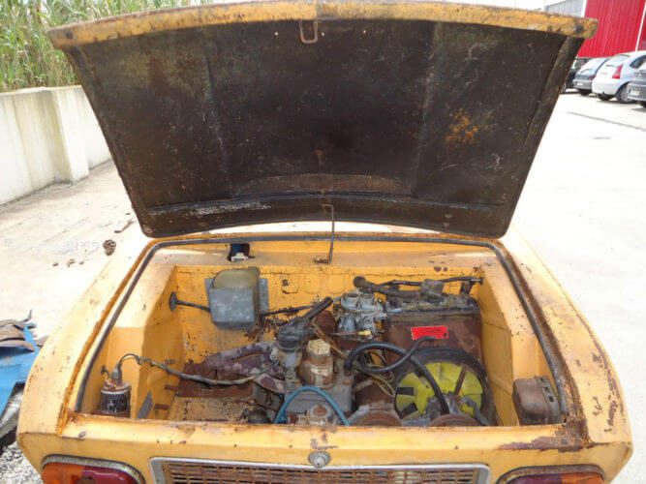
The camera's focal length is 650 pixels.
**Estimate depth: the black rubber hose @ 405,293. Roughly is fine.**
Estimated at 170 centimeters.

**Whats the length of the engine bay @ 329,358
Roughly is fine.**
That's around 111 centimeters.

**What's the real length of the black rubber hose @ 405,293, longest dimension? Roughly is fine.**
Probably 33 centimeters.

